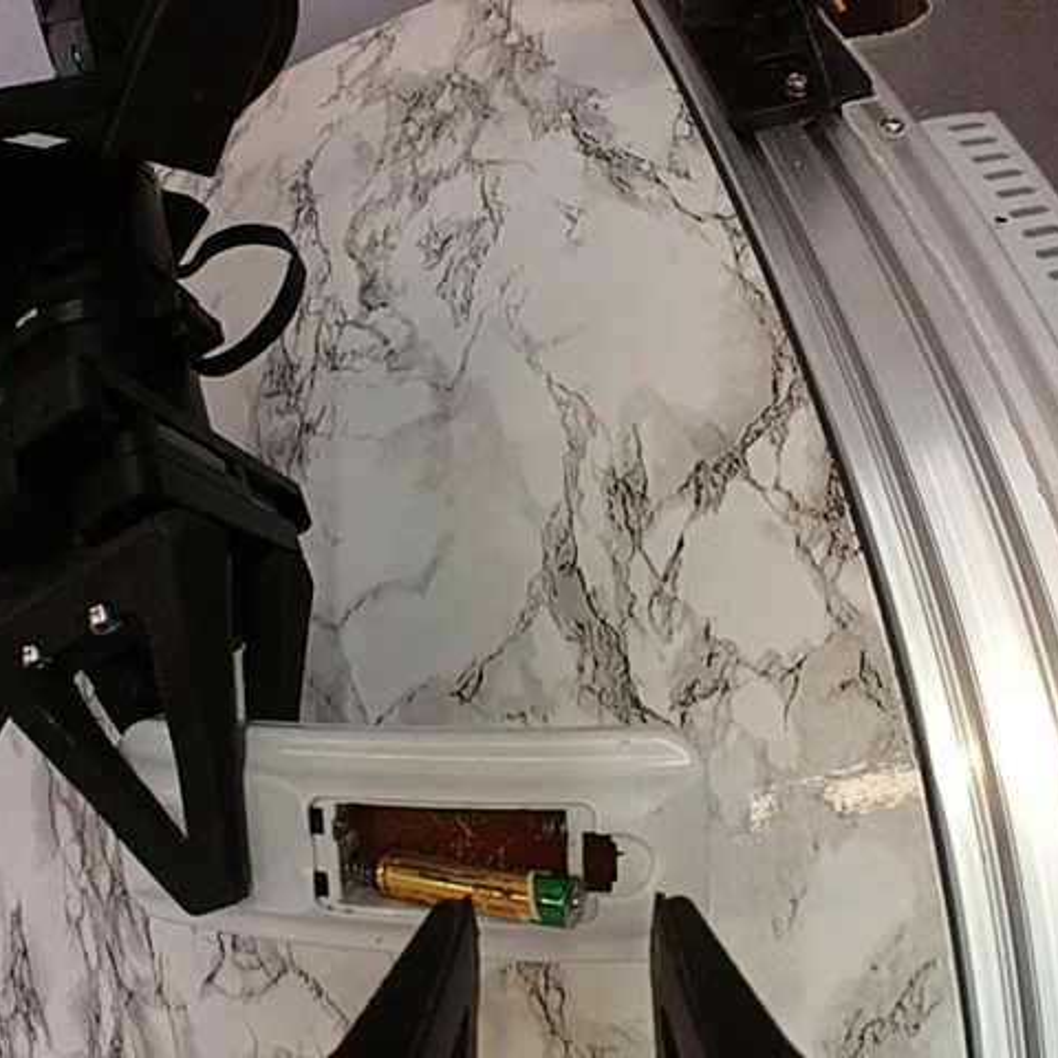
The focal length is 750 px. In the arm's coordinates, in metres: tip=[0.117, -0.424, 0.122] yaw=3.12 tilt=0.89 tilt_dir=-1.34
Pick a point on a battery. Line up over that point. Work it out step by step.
Battery: at (538, 898)
Spot straight below the gripper: (628, 911)
Gap right in the picture ≈ -0.015 m
Gap up in the picture ≈ 0.003 m
Picture right, in the arm's axes = (cos(yaw), sin(yaw)) = (cos(3.12), sin(3.12)) = (-1.000, 0.022)
Picture up, in the arm's axes = (-sin(yaw), cos(yaw)) = (-0.022, -1.000)
Move = gap right × picture right + gap up × picture up = -0.015 × (-1.000, 0.022) + 0.003 × (-0.022, -1.000) = (0.015, -0.003) m
Target = tip + move = (0.117, -0.424) + (0.015, -0.003) = (0.132, -0.427) m
Length of the move = √(0.015² + (-0.003)²) = 0.015 m
Lined up to begin with (within 0.02 m)? 0.015 < 0.02, so yes
